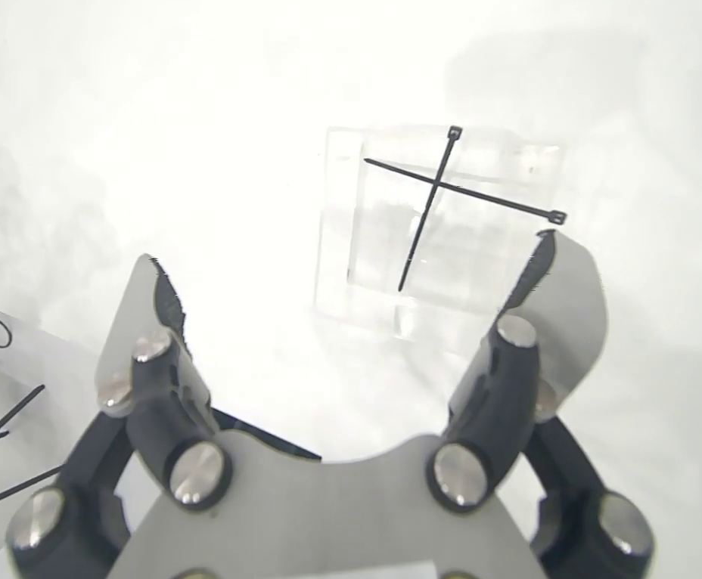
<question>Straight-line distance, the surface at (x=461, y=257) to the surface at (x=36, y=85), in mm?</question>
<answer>355 mm</answer>
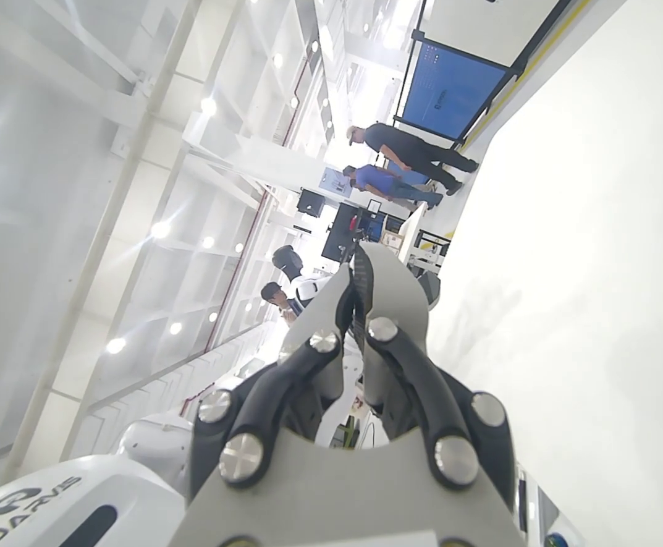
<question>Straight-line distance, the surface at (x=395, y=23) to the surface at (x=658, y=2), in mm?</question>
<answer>6603 mm</answer>
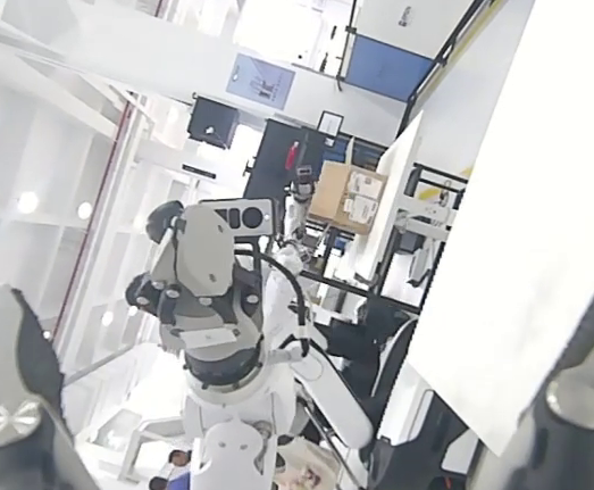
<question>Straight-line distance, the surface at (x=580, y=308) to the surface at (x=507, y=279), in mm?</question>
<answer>142 mm</answer>
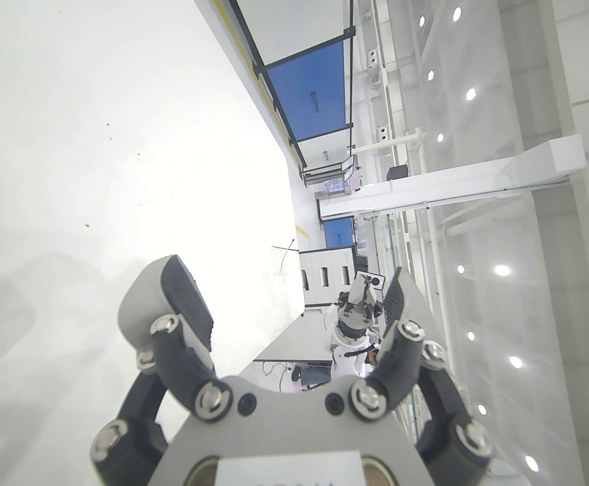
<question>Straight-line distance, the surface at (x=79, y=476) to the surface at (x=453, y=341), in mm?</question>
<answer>5642 mm</answer>
